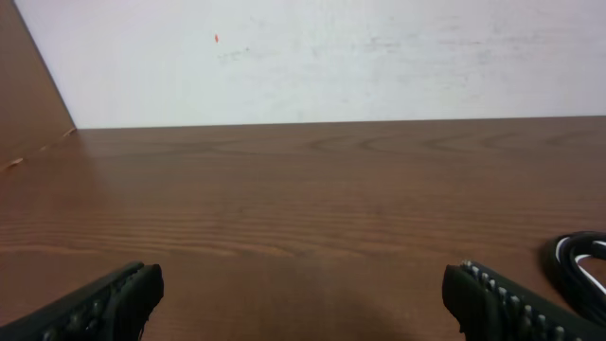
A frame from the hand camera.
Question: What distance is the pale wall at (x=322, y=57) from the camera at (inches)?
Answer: 21.8

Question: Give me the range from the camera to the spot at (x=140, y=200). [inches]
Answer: 16.8

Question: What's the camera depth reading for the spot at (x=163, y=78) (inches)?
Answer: 23.3

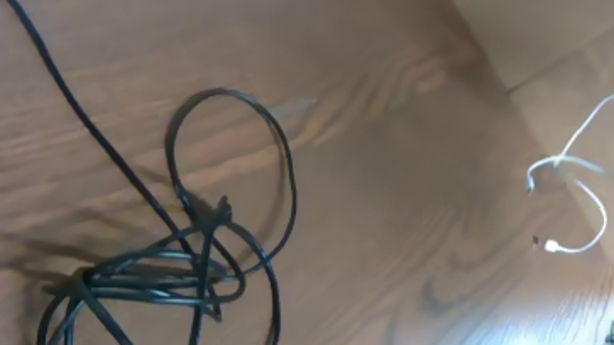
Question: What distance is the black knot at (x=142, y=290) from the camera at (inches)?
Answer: 14.8

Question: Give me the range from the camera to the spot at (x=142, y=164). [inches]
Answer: 16.8

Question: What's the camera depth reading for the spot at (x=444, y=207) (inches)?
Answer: 25.6

